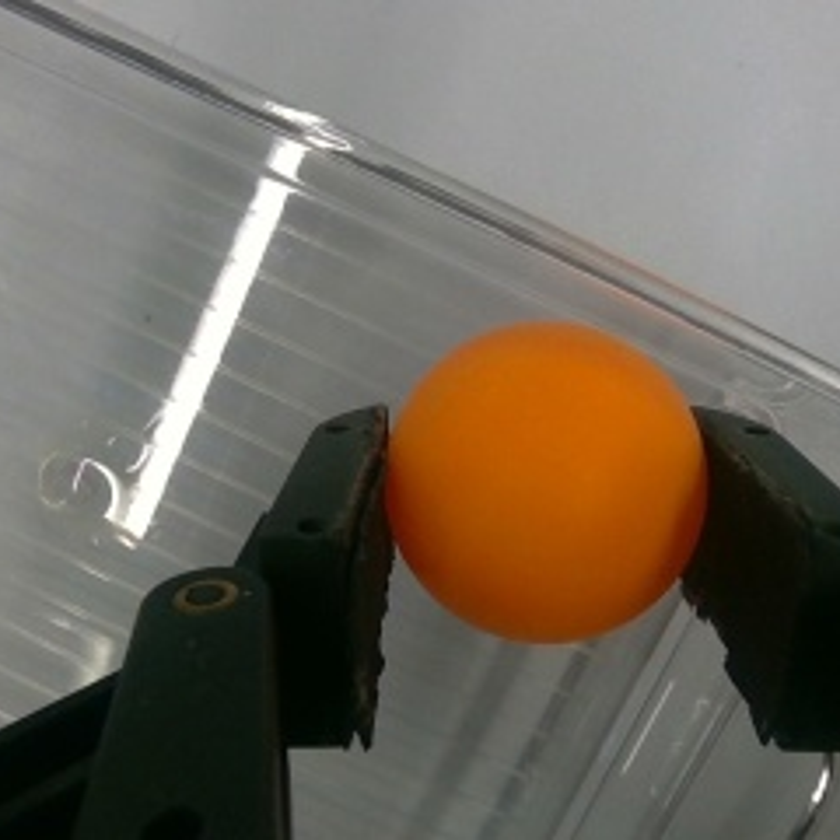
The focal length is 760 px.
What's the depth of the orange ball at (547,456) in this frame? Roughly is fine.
8 cm
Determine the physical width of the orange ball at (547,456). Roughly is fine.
4 cm
